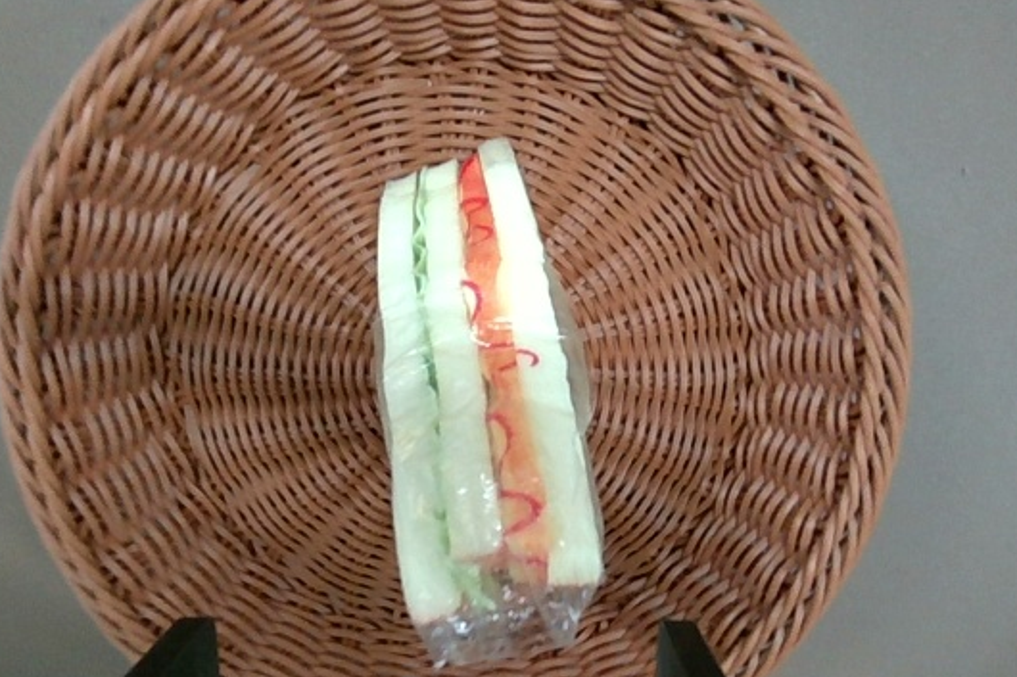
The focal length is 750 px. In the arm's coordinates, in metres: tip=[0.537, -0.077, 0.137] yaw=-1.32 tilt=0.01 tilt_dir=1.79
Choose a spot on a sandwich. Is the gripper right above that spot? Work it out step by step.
Sandwich: pixel (478, 403)
Going straight down, the gripper lands at: (444, 623)
Error right in the picture ≈ 0.007 m
Error up in the picture ≈ 0.045 m
Picture right, in the arm's axes = (cos(yaw), sin(yaw)) = (cos(-1.32), sin(-1.32)) = (0.248, -0.969)
Picture up, in the arm's axes = (-sin(yaw), cos(yaw)) = (0.969, 0.248)
Move = error right × picture right + error up × picture up = 0.007 × (0.248, -0.969) + 0.045 × (0.969, 0.248) = (0.045, 0.004) m
New position = tip + move = (0.537, -0.077) + (0.045, 0.004) = (0.582, -0.073) m
Distance to move = √(0.045² + 0.004²) = 0.045 m
Lined up (within 0.02 m)? 0.045 ≥ 0.02, so no
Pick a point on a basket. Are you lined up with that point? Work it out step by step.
Basket: pixel (167, 307)
Going straight down, the gripper lands at: (444, 623)
Error right in the picture ≈ -0.111 m
Error up in the picture ≈ 0.066 m
Picture right, in the arm's axes = (cos(yaw), sin(yaw)) = (cos(-1.32), sin(-1.32)) = (0.248, -0.969)
Picture up, in the arm's axes = (-sin(yaw), cos(yaw)) = (0.969, 0.248)
Move = error right × picture right + error up × picture up = -0.111 × (0.248, -0.969) + 0.066 × (0.969, 0.248) = (0.036, 0.124) m
New position = tip + move = (0.537, -0.077) + (0.036, 0.124) = (0.573, 0.047) m
Distance to move = √(0.036² + 0.124²) = 0.129 m
Lined up (within 0.02 m)? 0.129 ≥ 0.02, so no
